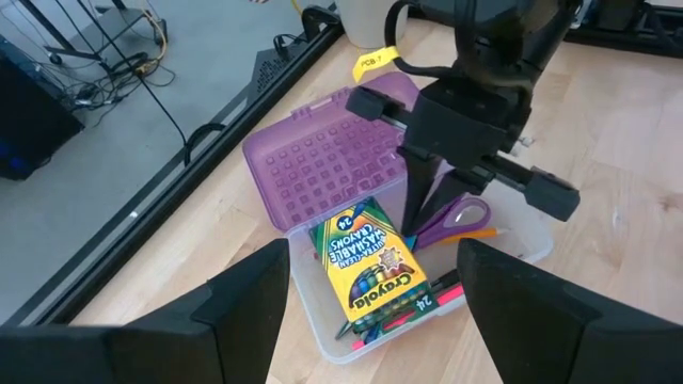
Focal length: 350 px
For the gripper to line up with the green-yellow crayon box @ (367, 261), what vertical move in the end effector's frame is needed, in inches?
4 in down.
How far ahead, along the approach direction, is the green-yellow crayon box @ (367, 261) from the gripper fingers, in inches?
6 in.
